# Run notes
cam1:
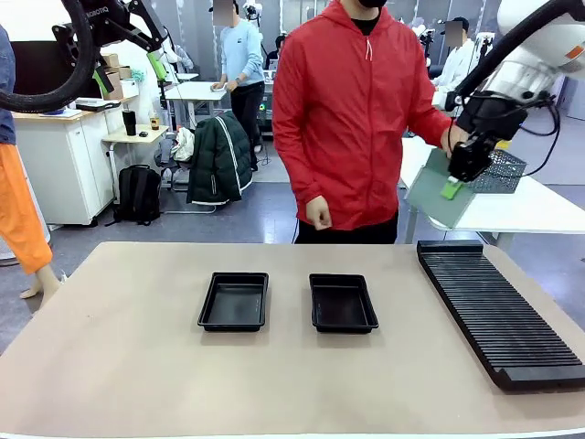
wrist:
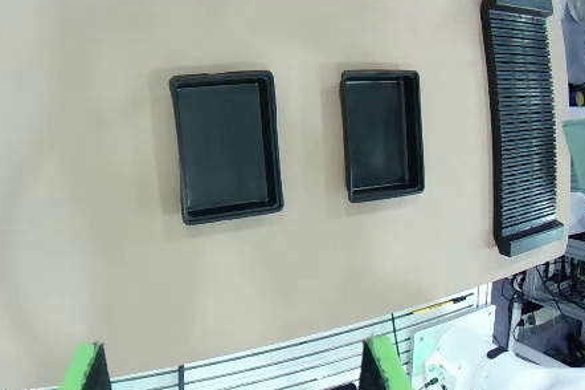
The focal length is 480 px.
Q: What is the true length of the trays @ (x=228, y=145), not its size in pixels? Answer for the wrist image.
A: 19.0 centimeters
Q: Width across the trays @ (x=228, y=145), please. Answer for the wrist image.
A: 13.0 centimeters
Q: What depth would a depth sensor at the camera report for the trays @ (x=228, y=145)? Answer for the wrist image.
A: 63.9 centimeters
